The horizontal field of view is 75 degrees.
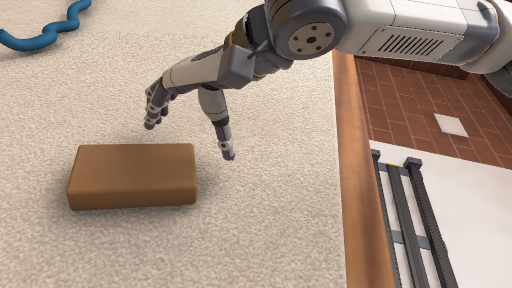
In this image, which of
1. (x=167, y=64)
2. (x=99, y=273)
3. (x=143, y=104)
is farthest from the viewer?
(x=167, y=64)

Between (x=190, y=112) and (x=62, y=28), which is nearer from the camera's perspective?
(x=190, y=112)

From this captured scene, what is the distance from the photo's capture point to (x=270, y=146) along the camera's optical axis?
517mm

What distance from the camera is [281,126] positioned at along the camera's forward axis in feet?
1.838

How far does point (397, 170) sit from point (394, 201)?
8.25 inches

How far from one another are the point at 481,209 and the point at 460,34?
1.512m

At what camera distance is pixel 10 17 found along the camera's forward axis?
2.330 feet

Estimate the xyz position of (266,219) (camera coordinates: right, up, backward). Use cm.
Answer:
(1.3, -9.2, -41.0)

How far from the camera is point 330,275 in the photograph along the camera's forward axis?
14.42 inches

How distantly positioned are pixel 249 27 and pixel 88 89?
0.352 meters

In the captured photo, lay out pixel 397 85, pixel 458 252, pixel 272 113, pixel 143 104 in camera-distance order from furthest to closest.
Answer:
pixel 397 85
pixel 458 252
pixel 272 113
pixel 143 104

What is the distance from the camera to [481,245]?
137.8 cm

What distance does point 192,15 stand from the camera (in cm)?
86.9

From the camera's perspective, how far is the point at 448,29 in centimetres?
33.4

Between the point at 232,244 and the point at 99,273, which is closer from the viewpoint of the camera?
the point at 99,273

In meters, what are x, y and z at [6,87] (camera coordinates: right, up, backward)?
(-0.393, 0.089, -0.529)

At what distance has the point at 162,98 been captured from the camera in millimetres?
410

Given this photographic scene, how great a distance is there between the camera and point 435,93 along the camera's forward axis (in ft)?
7.807

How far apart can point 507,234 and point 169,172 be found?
1.622m

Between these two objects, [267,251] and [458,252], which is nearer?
[267,251]

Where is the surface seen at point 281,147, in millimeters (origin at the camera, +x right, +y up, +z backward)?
(39, -5, -519)

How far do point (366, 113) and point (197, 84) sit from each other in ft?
5.977

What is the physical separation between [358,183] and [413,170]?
129.4 centimetres
